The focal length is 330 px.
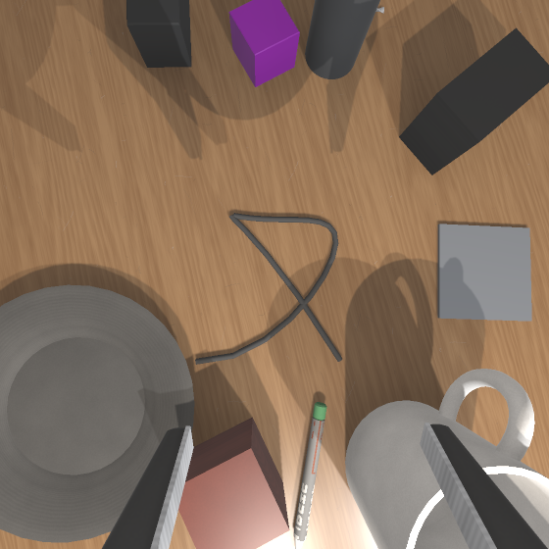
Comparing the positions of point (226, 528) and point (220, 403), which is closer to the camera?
point (226, 528)

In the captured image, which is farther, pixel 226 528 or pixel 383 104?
pixel 383 104

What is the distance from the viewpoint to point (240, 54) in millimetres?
232

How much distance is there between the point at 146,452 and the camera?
0.690 ft

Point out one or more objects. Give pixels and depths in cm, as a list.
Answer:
- plate [81, 408]: 21.6 cm
- block [233, 492]: 17.6 cm
- pen [309, 474]: 21.6 cm
- mug [410, 482]: 15.3 cm
- tile [483, 273]: 23.7 cm
- cylinder [337, 35]: 20.4 cm

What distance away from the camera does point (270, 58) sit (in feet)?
0.720

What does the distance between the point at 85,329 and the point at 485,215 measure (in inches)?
11.34

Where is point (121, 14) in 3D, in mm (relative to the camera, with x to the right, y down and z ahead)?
(-110, -187, 240)

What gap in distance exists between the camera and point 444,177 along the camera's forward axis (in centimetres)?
24.4

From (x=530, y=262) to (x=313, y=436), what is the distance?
199 millimetres

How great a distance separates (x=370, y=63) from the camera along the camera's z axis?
247 mm

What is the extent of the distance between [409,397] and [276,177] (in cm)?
17.9

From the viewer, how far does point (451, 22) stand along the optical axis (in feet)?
0.829

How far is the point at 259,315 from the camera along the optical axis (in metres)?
0.230

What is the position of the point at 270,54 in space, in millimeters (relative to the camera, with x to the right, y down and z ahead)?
(-3, -142, 216)

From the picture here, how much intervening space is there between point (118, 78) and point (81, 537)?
29.9 centimetres

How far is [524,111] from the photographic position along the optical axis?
0.822 ft

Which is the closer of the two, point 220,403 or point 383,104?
point 220,403
